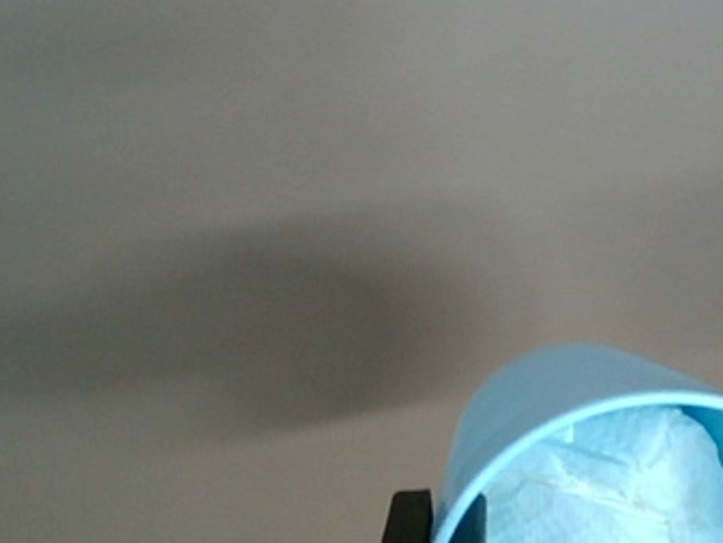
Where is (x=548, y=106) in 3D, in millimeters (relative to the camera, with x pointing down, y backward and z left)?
(-55, -268, -62)

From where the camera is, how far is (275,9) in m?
0.256

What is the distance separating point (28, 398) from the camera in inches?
12.15

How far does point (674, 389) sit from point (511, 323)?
0.520 ft

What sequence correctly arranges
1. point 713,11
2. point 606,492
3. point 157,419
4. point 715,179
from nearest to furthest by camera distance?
point 606,492 < point 713,11 < point 715,179 < point 157,419

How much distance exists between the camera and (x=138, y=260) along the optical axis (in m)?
0.289

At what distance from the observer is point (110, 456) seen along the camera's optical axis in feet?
1.046

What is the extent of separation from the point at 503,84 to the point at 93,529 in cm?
22.2

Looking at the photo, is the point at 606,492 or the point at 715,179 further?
the point at 715,179

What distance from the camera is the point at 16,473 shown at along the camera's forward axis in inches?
12.62

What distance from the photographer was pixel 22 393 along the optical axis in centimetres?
30.8

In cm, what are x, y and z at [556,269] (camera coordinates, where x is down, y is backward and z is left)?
(-0.1, -29.2, -7.0)

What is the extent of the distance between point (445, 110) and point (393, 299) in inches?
2.74

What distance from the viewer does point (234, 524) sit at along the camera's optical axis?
333mm

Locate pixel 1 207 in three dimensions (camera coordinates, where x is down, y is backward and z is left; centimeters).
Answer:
(-2.1, -28.1, 11.2)

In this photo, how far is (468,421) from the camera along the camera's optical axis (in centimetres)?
18.1

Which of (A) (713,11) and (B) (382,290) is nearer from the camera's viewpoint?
(A) (713,11)

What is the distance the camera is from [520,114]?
270 mm

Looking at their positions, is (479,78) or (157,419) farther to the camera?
(157,419)

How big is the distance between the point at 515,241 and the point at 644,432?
0.121 metres

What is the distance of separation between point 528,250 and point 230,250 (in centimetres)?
10.2

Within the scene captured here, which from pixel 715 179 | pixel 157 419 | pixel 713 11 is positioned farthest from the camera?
pixel 157 419

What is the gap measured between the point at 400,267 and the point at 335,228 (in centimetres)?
2.6
